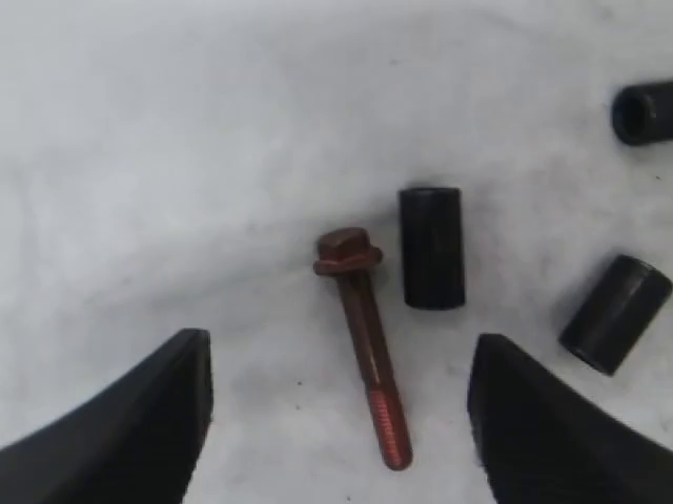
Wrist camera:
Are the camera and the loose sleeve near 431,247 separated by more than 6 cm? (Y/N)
Y
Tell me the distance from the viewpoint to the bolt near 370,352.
15.0 cm
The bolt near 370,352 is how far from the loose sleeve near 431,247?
3.5 cm
